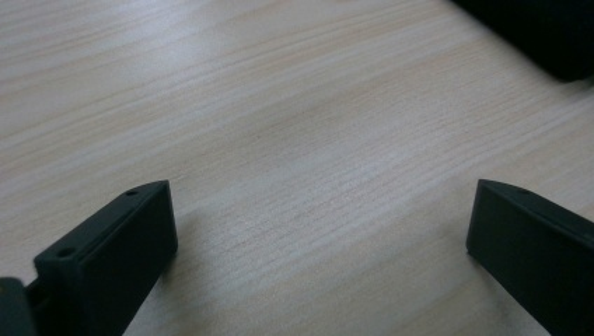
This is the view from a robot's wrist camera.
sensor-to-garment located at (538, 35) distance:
14.4 cm.
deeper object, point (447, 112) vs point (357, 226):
Point (447, 112).
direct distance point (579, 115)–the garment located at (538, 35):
4.4 cm.
